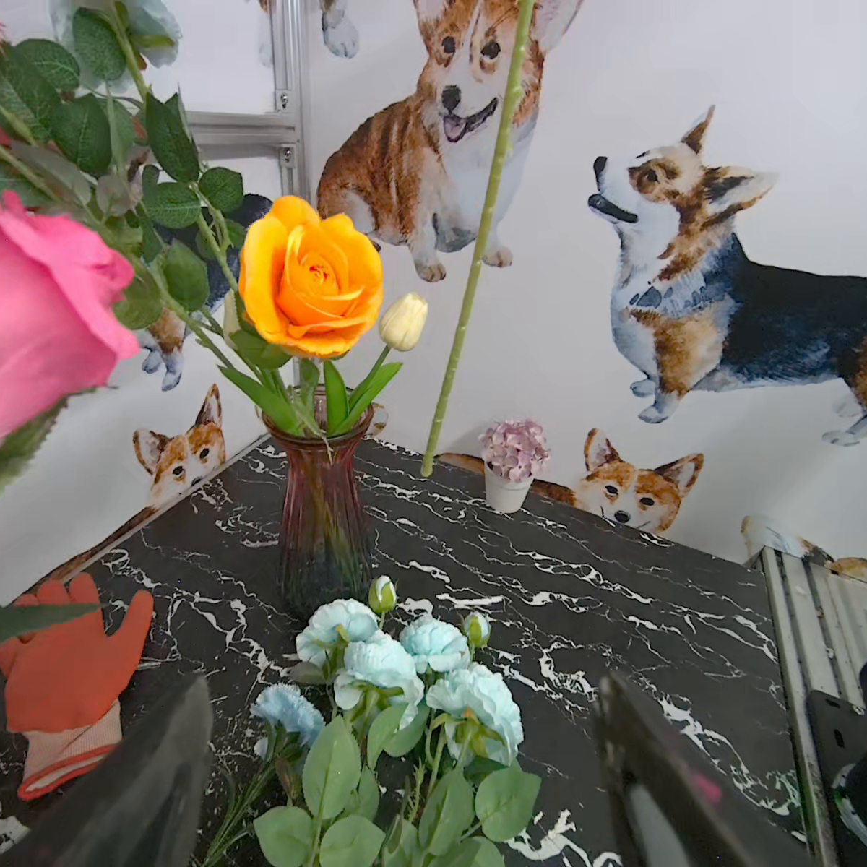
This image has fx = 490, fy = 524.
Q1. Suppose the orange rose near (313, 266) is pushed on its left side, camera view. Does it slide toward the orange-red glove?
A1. no

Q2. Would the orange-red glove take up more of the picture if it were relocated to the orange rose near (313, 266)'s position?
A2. yes

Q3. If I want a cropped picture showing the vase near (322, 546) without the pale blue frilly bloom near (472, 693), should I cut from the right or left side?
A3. right

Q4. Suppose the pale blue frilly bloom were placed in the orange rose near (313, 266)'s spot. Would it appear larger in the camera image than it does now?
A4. yes

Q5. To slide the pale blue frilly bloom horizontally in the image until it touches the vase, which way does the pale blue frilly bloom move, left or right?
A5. left

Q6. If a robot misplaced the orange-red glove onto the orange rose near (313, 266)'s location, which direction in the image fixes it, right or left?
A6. left

